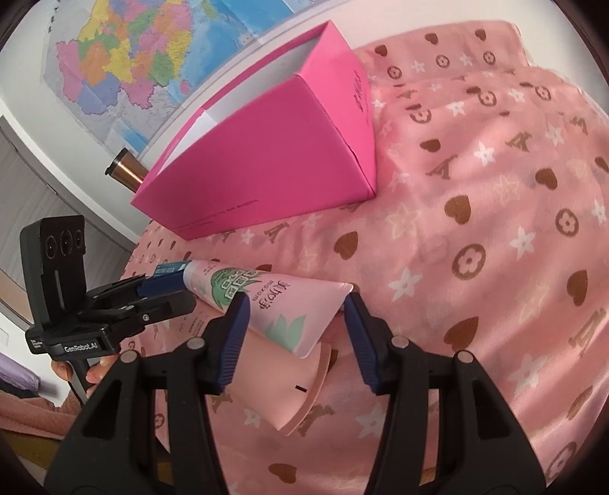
- range to pixel (x=461, y=269): 100 mm
- range to pixel (x=109, y=225): 1158 mm
- range to pixel (x=290, y=150): 143 mm
